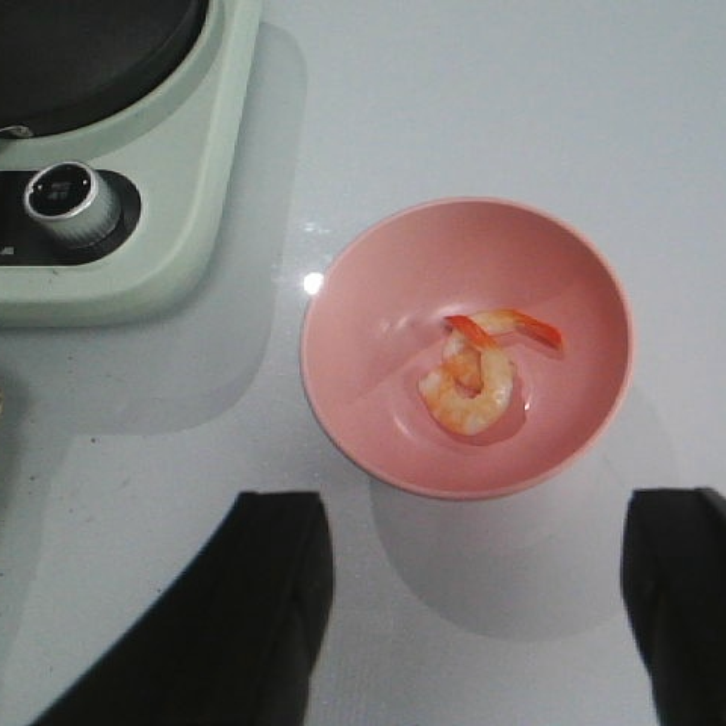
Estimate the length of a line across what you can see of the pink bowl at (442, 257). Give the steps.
Actual size ≈ 13.3 cm
Edges: (301, 348), (632, 348)
Size in pixels = 632 - 301 = 331 px
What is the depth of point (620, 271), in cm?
37.9
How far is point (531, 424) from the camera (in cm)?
33.2
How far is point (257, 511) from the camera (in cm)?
10.4
